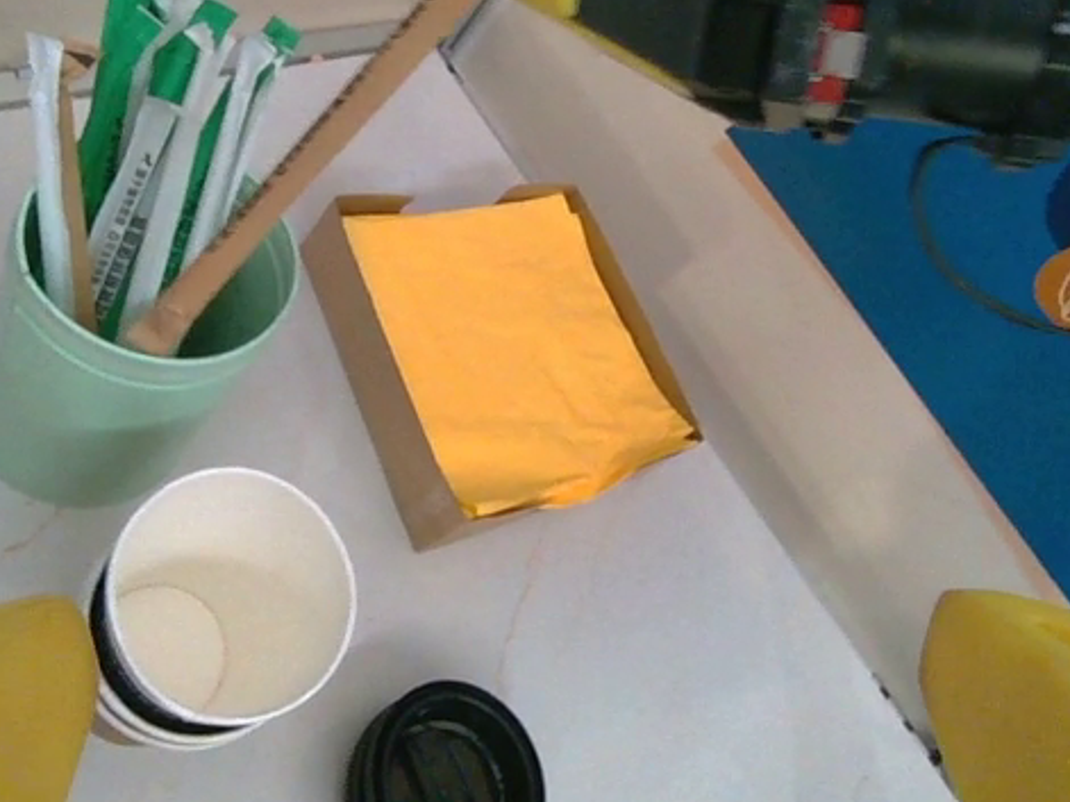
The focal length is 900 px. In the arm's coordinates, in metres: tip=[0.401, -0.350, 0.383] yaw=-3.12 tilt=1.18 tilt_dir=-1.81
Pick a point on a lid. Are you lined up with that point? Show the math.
Lid: pixel (441, 769)
Where the gripper would land if lowered straight down: below the image
Gap right in the image ≈ 0.172 m
Gap up in the image ≈ 0.054 m
Image right, in the arm's axes = (cos(yaw), sin(yaw)) = (cos(-3.12), sin(-3.12)) = (-1.000, -0.022)
Image up, in the arm's axes = (-sin(yaw), cos(yaw)) = (0.022, -1.000)
Move = gap right * image right + gap up * image up = 0.172 * (-1.000, -0.022) + 0.054 * (0.022, -1.000) = (-0.171, -0.058) m
New position = tip + move = (0.401, -0.350) + (-0.171, -0.058) = (0.230, -0.408) m
Distance to move = sqrt((-0.171)^2 + (-0.058)^2) = 0.181 m
Lined up (within 0.02 m)? 0.181 >= 0.02, so no
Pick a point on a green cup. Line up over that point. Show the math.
Green cup: pixel (85, 421)
Where the gripper would land if lowered straight down: below the image
Gap right in the image ≈ -0.029 m
Gap up in the image ≈ 0.147 m
Image right, in the arm's axes = (cos(yaw), sin(yaw)) = (cos(-3.12), sin(-3.12)) = (-1.000, -0.022)
Image up, in the arm's axes = (-sin(yaw), cos(yaw)) = (0.022, -1.000)
Move = gap right * image right + gap up * image up = -0.029 * (-1.000, -0.022) + 0.147 * (0.022, -1.000) = (0.032, -0.146) m
New position = tip + move = (0.401, -0.350) + (0.032, -0.146) = (0.433, -0.496) m
Distance to move = sqrt(0.032^2 + (-0.146)^2) = 0.149 m
Lined up already (within 0.02 m)? 0.149 >= 0.02, so no
